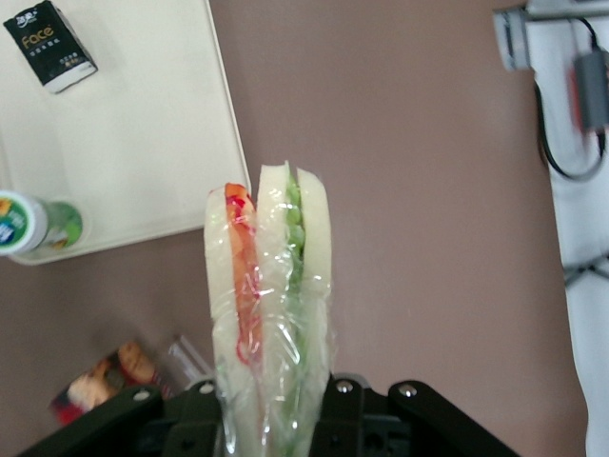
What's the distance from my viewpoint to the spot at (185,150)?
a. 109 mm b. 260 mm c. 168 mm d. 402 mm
d. 402 mm
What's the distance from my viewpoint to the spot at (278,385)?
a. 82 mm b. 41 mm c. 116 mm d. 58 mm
c. 116 mm
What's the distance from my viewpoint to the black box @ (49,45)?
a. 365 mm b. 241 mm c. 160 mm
a. 365 mm
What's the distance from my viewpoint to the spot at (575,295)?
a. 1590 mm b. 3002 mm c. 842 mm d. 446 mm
d. 446 mm
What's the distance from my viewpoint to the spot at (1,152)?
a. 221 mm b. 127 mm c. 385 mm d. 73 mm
c. 385 mm
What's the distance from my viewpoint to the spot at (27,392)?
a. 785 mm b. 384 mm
b. 384 mm
